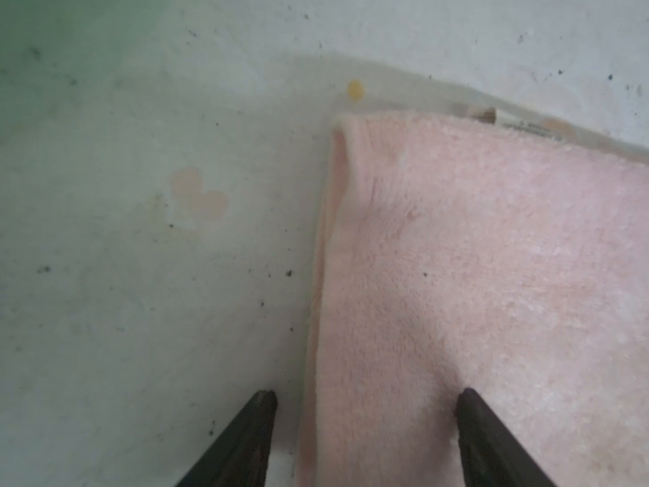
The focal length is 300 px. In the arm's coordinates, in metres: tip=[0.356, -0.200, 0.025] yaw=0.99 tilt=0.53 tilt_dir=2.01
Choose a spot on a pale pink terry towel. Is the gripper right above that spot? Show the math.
Pale pink terry towel: at (572, 280)
Spot straight below the gripper: (353, 391)
Gap right in the picture: about 0.071 m
Gap up in the picture: about 0.037 m
Picture right, in the arm's axes = (cos(yaw), sin(yaw)) = (cos(0.99), sin(0.99)) = (0.549, 0.836)
Picture up, in the arm's axes = (-sin(yaw), cos(yaw)) = (-0.836, 0.549)
Move = gap right * picture right + gap up * picture up = 0.071 * (0.549, 0.836) + 0.037 * (-0.836, 0.549) = (0.008, 0.080) m
Goal = tip + move = (0.356, -0.200) + (0.008, 0.080) = (0.364, -0.120) m
Distance to move = sqrt(0.008^2 + 0.080^2) = 0.080 m
Lined up (within 0.02 m)? 0.080 >= 0.02, so no
